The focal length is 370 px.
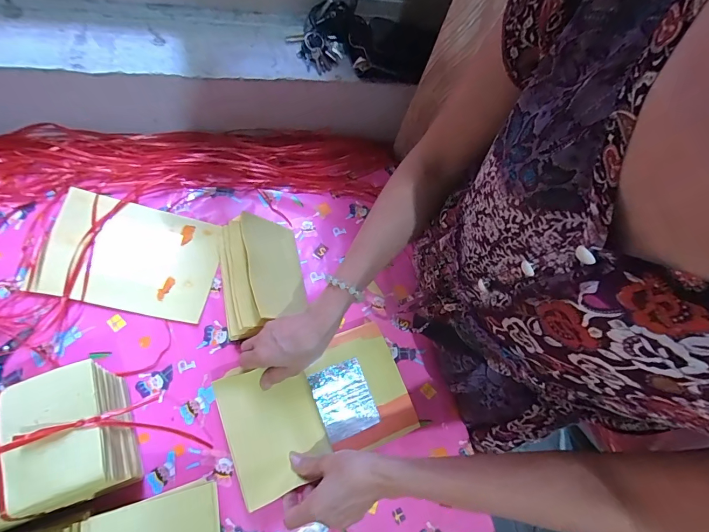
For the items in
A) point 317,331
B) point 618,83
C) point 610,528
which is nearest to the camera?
point 618,83

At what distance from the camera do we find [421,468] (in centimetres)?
38.1

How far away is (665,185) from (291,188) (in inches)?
21.72

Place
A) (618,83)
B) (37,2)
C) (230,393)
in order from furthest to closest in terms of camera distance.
(37,2), (230,393), (618,83)

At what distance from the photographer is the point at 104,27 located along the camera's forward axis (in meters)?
0.557

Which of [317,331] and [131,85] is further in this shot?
[131,85]

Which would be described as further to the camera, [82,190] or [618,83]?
[82,190]

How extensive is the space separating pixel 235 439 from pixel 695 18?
1.749 feet

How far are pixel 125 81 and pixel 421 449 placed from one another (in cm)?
68.4

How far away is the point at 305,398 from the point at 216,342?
6.07 inches

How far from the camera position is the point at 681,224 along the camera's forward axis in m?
0.172

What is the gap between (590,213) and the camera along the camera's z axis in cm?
22.0

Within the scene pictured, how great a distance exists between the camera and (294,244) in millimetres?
596

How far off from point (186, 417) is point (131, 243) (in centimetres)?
26.9

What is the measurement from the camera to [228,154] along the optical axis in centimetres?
63.7

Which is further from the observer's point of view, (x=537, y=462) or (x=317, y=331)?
(x=317, y=331)

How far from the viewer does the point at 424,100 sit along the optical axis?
23.98 inches

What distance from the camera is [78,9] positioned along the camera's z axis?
545mm

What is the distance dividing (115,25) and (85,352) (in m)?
0.480

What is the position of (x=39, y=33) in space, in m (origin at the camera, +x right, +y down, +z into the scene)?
(-0.443, -0.327, 0.523)

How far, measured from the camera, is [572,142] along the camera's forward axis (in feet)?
0.718

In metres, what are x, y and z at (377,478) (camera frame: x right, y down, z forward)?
(0.024, 0.221, 0.389)

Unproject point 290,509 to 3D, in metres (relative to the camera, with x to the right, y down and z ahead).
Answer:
(-0.072, 0.274, 0.422)
